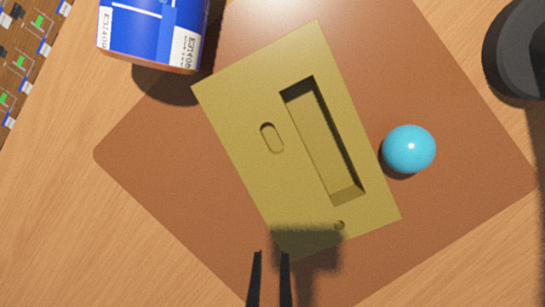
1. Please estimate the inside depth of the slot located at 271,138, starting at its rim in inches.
0.4
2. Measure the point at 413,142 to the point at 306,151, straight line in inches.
3.4
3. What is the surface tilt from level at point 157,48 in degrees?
31
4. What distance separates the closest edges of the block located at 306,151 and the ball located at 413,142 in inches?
0.3
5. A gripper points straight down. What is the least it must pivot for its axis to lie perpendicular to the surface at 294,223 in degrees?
0
